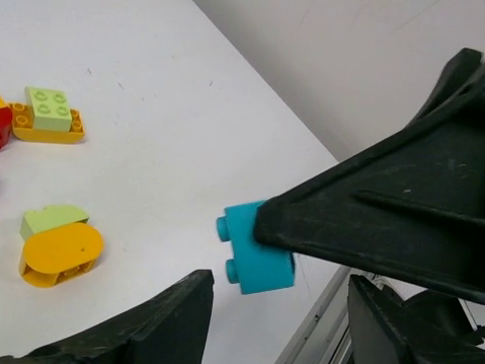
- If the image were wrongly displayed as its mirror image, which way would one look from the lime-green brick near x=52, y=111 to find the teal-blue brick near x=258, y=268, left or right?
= left
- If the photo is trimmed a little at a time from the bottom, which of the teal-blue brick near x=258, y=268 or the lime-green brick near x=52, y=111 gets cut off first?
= the teal-blue brick
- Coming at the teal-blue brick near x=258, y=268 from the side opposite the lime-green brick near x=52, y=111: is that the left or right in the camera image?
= right
